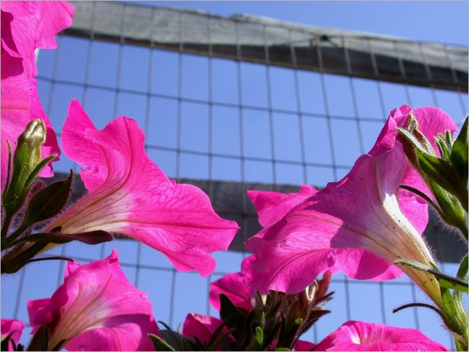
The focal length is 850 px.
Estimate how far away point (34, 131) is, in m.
0.23
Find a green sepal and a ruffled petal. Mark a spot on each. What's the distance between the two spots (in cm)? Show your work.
Green sepal: pixel (67, 238), depth ≈ 22.2 cm
Ruffled petal: pixel (138, 195), depth ≈ 25.6 cm
Gap in the image plane ≈ 1.8 cm
Depth gap = 25.6 - 22.2 = 3.4 cm
Distance = √(gap in the image plane² + depth gap²) = √(1.8² + 3.4²) = 3.8 cm
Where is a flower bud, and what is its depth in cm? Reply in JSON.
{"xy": [31, 143], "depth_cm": 22.9}
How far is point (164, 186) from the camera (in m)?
0.25
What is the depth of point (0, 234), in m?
0.22
